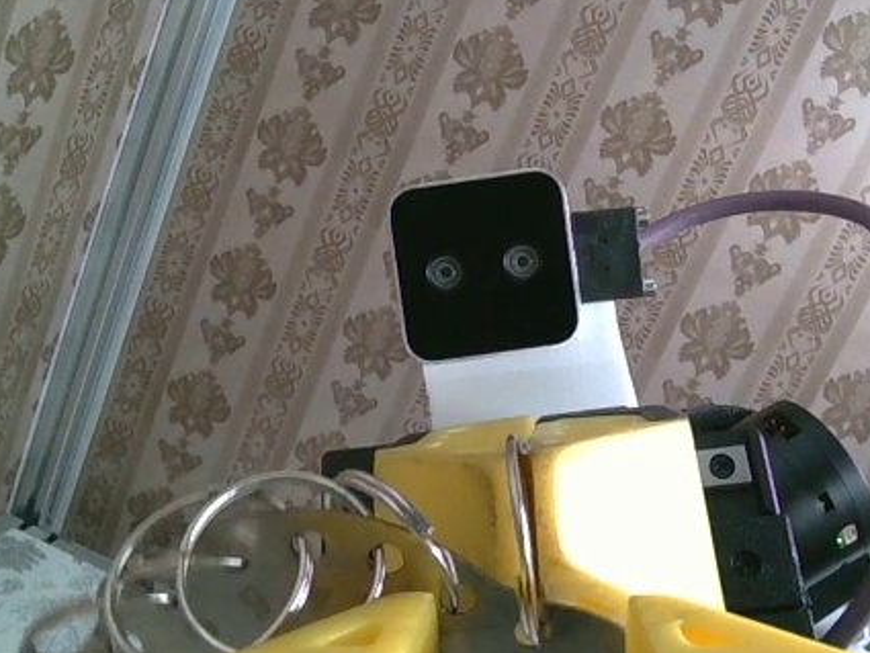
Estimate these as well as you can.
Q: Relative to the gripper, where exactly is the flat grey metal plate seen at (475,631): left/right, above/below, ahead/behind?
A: 7 millimeters to the left, 3 millimeters down, 2 millimeters forward.
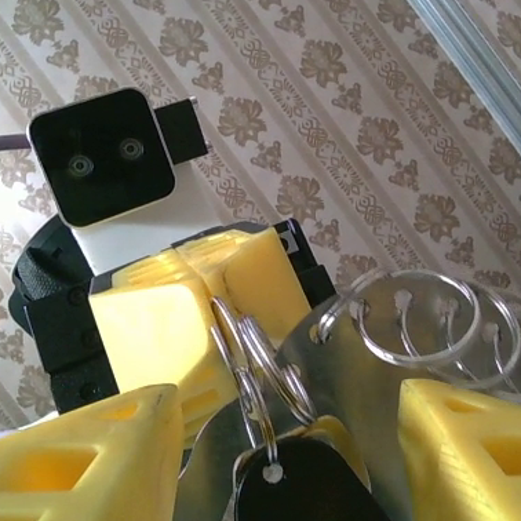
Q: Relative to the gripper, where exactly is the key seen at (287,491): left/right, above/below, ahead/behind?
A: 1 millimeter to the left, 13 millimeters down, 7 millimeters back.
